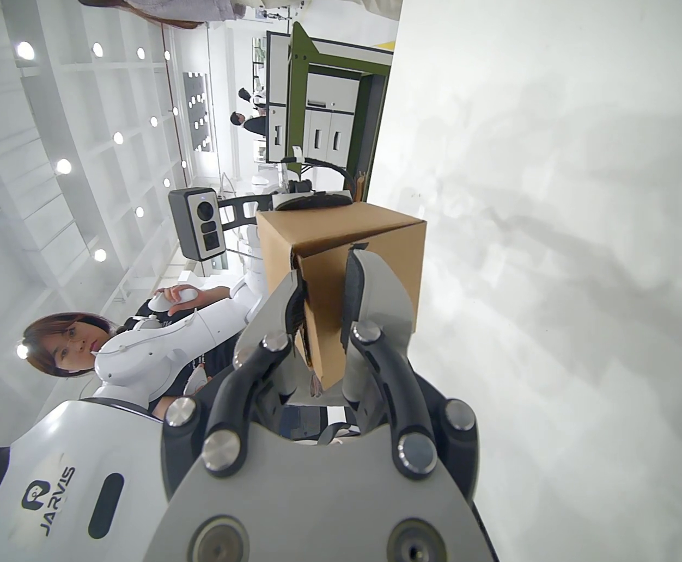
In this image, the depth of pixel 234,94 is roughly 486.0 centimetres.
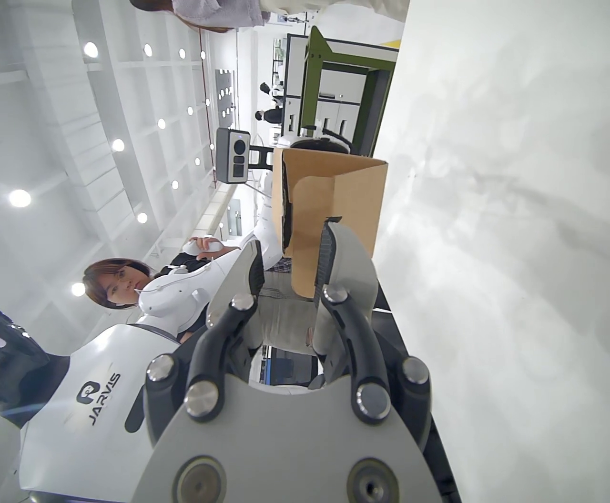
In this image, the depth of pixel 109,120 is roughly 412.7 centimetres.
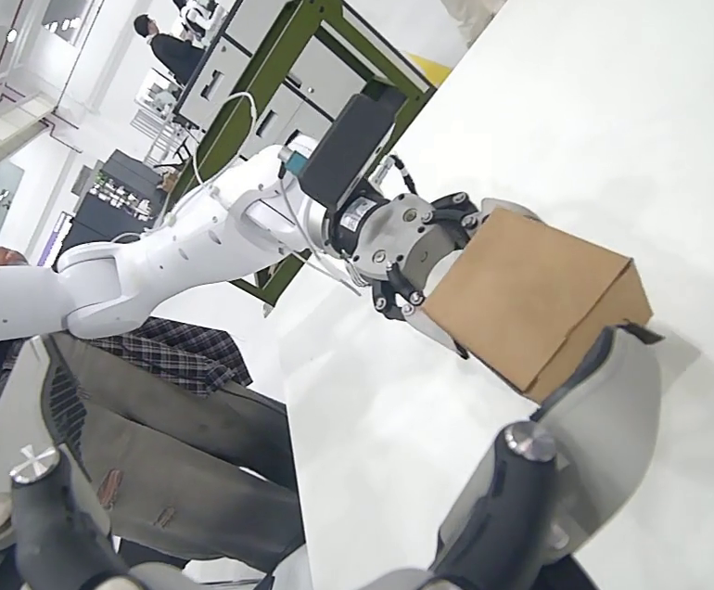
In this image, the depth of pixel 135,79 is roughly 472.9 centimetres.
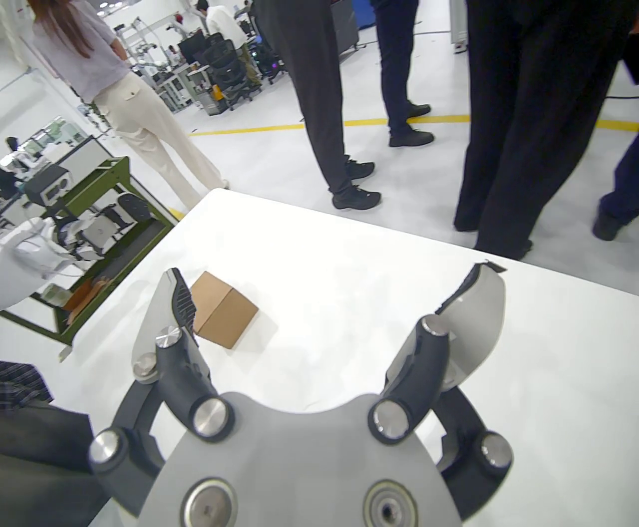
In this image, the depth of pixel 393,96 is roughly 128.1 centimetres.
